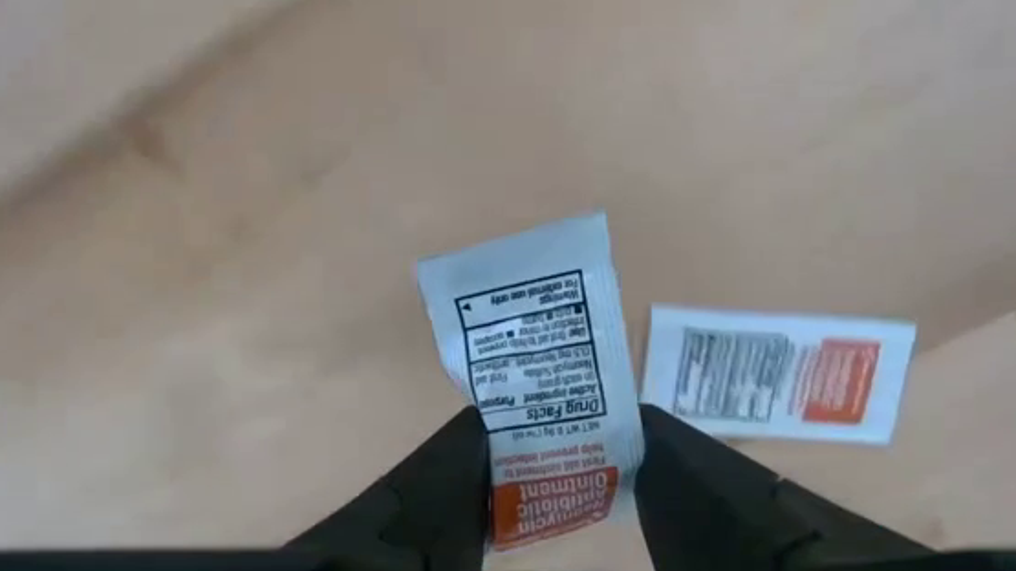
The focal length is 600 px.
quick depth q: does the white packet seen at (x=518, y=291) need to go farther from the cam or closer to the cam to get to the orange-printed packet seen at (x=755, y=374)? Farther
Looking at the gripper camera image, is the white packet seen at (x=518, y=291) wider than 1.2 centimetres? Yes
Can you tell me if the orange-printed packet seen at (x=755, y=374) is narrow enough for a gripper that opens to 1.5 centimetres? No
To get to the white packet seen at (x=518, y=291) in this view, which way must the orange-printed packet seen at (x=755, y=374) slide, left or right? Left
